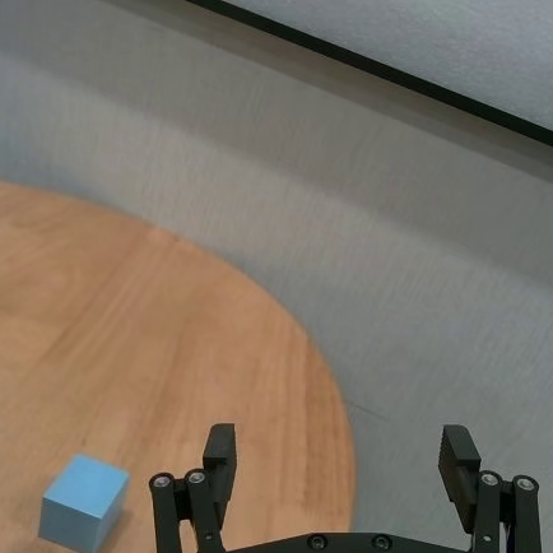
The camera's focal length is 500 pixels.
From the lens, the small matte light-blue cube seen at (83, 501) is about 237 mm away.
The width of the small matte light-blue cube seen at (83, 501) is 37 mm.
